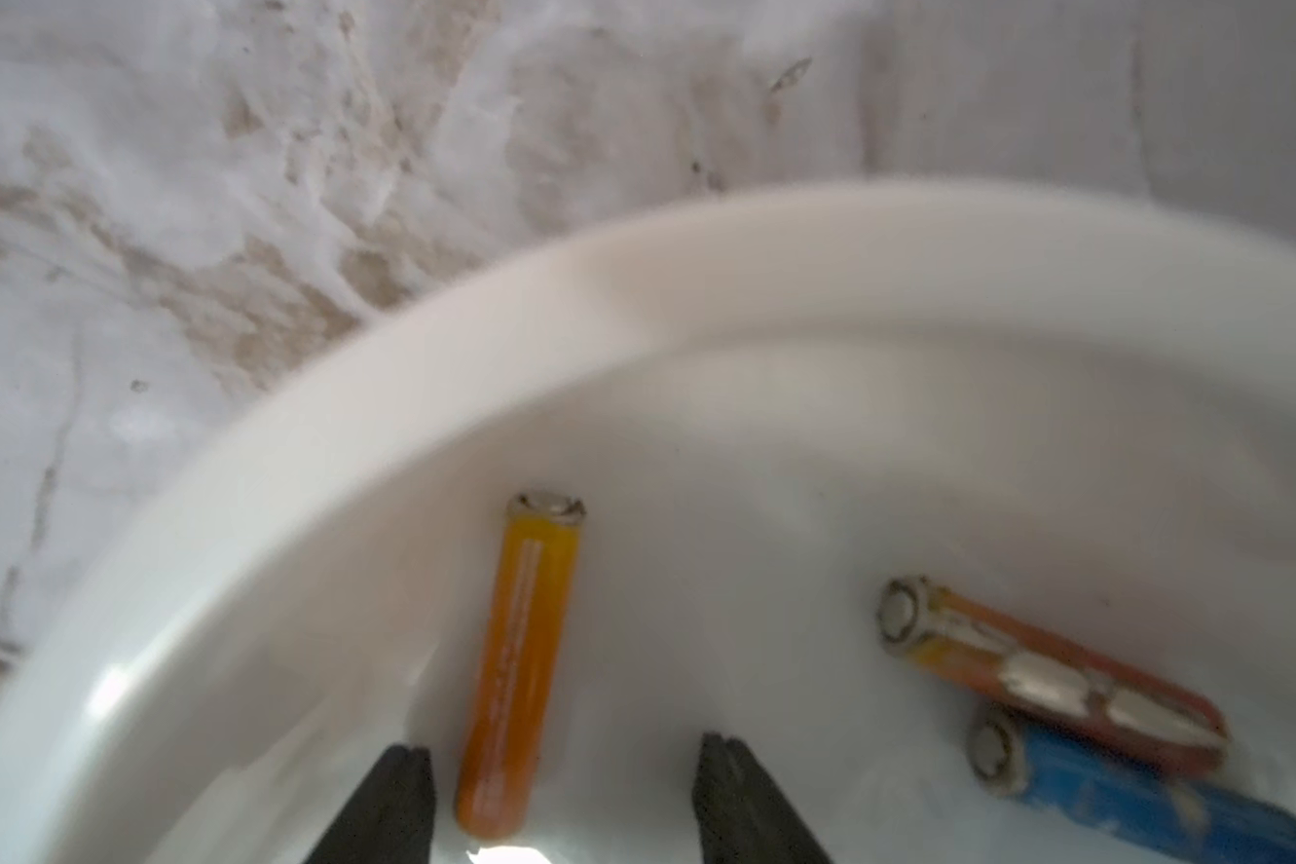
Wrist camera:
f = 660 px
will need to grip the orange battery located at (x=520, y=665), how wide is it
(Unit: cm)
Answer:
1.0 centimeters wide.
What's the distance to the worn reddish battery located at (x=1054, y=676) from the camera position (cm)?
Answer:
Looks like 8.5 centimeters.
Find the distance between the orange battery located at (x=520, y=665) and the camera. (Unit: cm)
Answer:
The depth is 9.2 centimeters.
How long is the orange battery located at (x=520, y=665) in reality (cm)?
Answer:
Around 4.8 centimeters, longest side.
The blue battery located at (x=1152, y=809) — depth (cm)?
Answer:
Maybe 8.3 centimeters.
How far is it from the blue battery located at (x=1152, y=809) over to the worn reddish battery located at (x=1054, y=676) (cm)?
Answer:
I'd say 1.9 centimeters.
